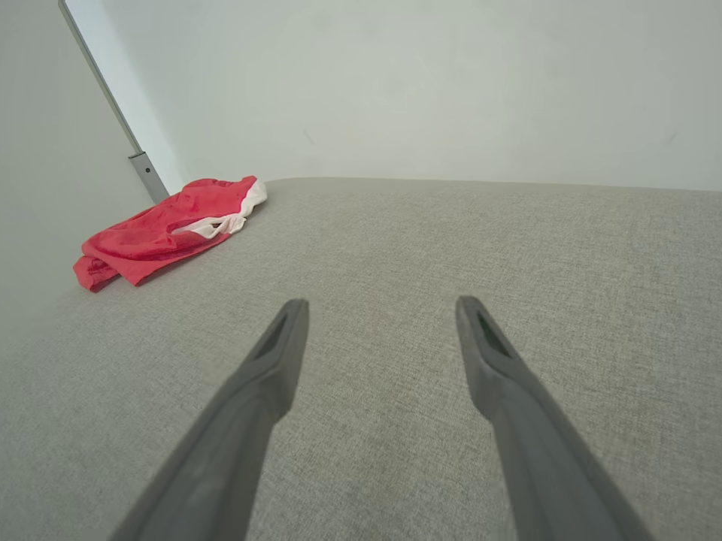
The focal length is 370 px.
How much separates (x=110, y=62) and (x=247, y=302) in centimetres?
100.7

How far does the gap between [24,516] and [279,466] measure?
152 millimetres

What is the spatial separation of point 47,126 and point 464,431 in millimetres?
1103

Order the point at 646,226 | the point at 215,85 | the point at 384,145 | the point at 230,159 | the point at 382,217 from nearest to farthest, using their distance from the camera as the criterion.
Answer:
the point at 646,226 < the point at 382,217 < the point at 384,145 < the point at 215,85 < the point at 230,159

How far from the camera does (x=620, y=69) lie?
40.5cm

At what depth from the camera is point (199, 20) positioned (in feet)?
2.540

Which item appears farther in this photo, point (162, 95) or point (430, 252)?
point (162, 95)

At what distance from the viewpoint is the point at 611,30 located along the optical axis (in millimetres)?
394

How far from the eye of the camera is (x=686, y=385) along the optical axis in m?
0.134

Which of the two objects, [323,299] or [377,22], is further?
[377,22]

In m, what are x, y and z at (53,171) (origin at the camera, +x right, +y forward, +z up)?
(-0.691, 0.891, 0.222)

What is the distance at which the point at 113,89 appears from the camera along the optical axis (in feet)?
3.227

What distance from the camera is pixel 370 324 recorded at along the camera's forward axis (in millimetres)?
220

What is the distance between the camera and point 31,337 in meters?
0.360

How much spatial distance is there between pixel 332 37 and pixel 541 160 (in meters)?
0.382

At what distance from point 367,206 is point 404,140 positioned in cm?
28.9

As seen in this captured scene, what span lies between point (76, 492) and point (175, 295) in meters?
0.165

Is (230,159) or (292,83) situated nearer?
(292,83)

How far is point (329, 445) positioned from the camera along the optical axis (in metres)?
0.165

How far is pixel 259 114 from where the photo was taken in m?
0.807

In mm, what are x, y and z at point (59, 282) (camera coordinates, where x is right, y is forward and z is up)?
(-704, 912, -29)

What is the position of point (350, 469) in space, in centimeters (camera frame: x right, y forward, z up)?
(-0.5, 15.3, -8.6)

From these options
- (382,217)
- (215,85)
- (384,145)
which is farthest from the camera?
(215,85)
